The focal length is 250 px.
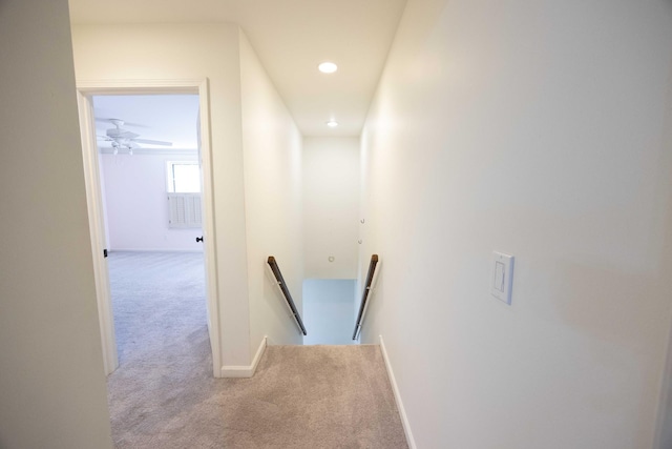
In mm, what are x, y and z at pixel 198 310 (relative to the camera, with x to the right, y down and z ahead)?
(-1751, 1100, 3209)

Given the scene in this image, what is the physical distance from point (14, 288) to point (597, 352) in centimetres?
113

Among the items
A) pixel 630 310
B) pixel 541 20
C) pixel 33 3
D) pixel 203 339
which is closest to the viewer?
pixel 630 310

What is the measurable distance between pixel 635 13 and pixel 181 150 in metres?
7.58

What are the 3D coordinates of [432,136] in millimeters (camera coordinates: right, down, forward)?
(407, -373, 1063)

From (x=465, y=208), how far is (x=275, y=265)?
1.98m

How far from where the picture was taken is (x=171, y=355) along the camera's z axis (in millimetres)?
2199

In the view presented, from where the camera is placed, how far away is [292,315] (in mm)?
3549

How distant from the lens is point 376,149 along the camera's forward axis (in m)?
2.61

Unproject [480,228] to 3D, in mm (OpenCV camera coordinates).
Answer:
(411, 12, 716)

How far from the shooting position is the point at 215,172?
175 centimetres

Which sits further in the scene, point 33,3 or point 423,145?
point 423,145

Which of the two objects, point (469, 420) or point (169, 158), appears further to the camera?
point (169, 158)

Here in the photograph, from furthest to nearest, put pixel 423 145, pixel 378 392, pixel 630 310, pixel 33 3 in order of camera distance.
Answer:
pixel 378 392 → pixel 423 145 → pixel 33 3 → pixel 630 310

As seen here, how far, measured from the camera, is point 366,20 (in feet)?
5.40

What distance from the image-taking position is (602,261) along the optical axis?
15.1 inches

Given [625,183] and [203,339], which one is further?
[203,339]

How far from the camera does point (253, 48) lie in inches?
76.9

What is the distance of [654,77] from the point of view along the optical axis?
0.32 meters

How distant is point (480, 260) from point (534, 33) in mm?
531

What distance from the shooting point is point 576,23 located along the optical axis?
1.38 ft

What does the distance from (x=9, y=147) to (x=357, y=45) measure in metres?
2.02

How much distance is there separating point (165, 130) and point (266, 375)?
490 centimetres
